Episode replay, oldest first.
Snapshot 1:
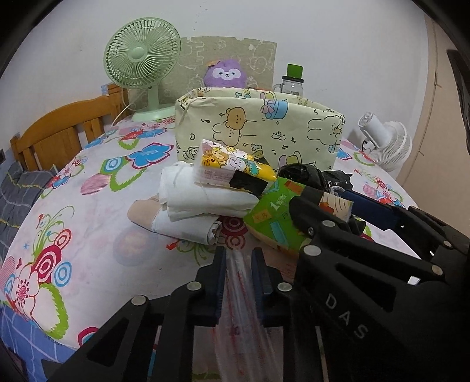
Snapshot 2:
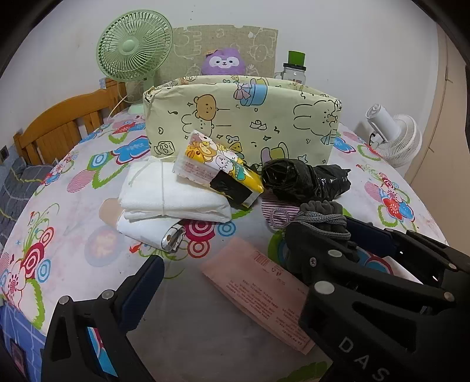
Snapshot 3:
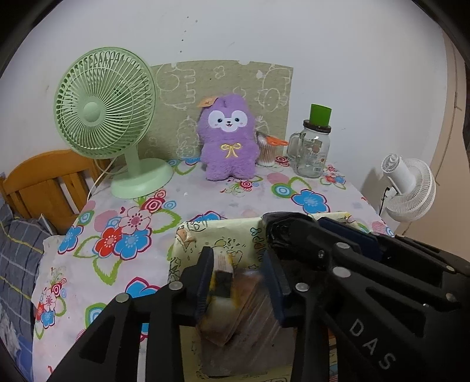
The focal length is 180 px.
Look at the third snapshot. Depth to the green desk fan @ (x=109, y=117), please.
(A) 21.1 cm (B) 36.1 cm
A
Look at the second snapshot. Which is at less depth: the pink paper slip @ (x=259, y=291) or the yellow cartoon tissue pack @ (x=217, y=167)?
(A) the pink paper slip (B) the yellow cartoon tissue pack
A
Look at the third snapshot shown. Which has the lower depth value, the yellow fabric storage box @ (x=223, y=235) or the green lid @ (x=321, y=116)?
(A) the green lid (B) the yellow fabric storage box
B
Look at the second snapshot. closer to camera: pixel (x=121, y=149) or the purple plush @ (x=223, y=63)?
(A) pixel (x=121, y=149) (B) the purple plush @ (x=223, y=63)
A
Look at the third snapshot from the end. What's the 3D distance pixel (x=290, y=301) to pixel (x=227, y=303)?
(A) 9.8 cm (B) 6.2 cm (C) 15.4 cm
B
